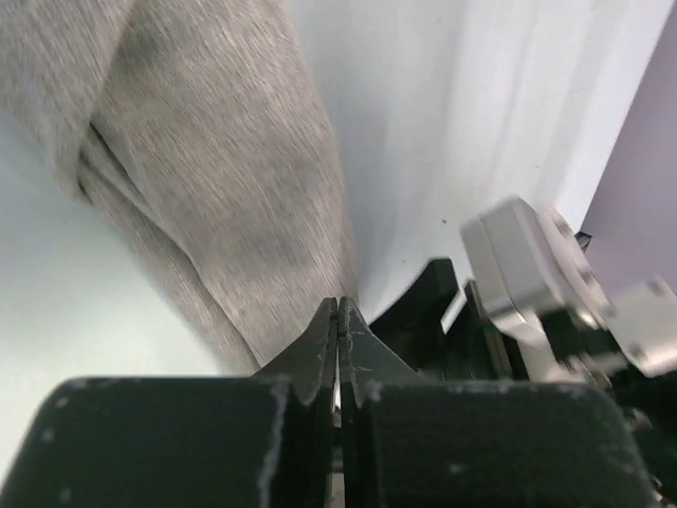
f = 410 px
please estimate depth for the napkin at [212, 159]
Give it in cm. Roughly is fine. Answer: The depth is 13 cm.
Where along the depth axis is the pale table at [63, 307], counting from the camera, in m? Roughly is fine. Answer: The depth is 0.14 m.
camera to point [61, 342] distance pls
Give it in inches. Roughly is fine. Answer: Estimated at 6 in.
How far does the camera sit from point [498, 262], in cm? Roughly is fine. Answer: Looks like 13 cm.
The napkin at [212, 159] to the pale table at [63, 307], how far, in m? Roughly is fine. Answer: That's roughly 0.07 m.
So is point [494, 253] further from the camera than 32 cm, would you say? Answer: no
